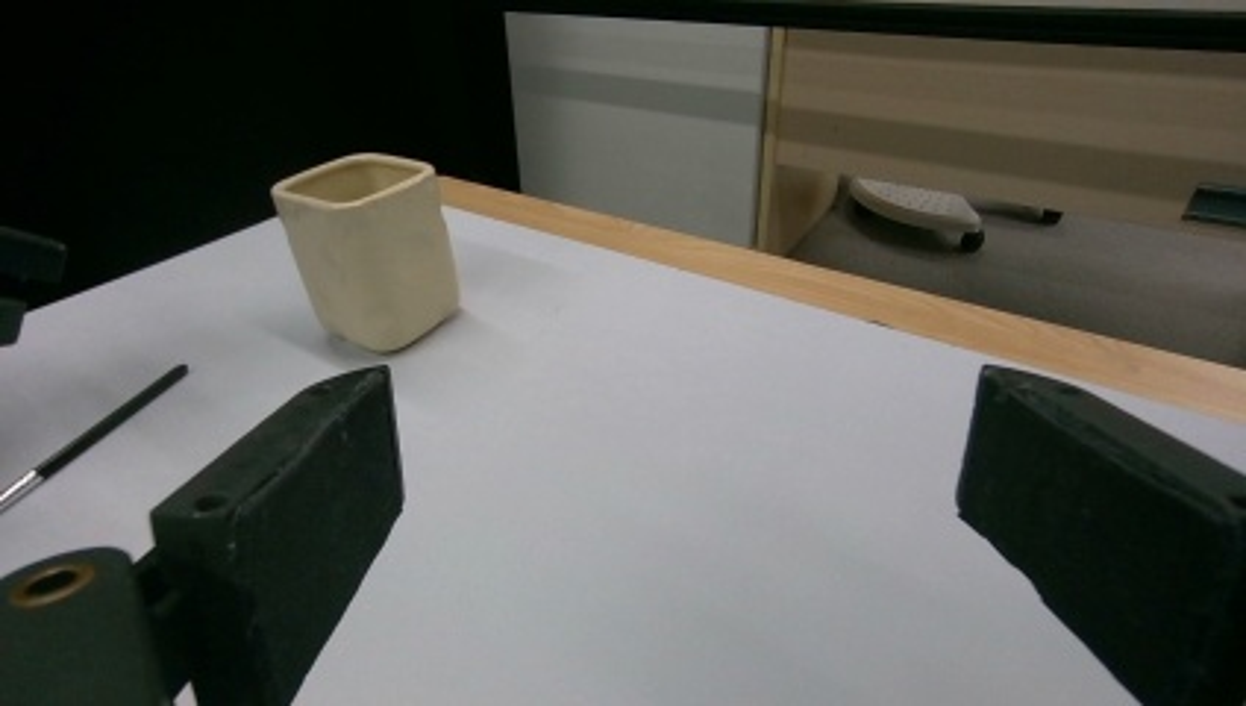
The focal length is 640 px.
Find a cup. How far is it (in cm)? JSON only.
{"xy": [365, 251], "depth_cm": 37.5}
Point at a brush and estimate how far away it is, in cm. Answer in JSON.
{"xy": [98, 430], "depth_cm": 37.0}
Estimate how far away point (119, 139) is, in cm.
90.0
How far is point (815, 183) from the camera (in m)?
1.791
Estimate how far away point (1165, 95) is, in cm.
106.3
